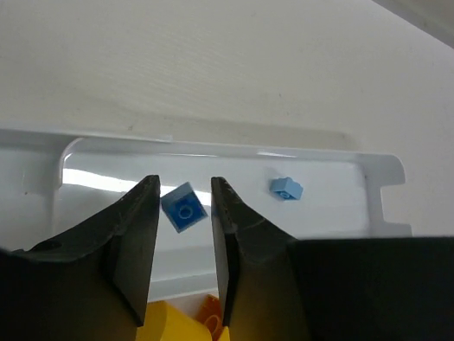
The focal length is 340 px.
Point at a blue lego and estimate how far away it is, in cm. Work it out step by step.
Pixel: (184, 207)
Edges: (172, 191), (192, 225)
Apparent size = √((192 - 172)² + (225 - 191)²) = 39 px
Actual size ≈ 1.8 cm
Depth = focal length × actual size / apparent size = 340 × 1.8 / 39 = 15.7 cm
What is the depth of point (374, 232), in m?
0.292
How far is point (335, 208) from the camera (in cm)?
27.8
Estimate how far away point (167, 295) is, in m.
0.197
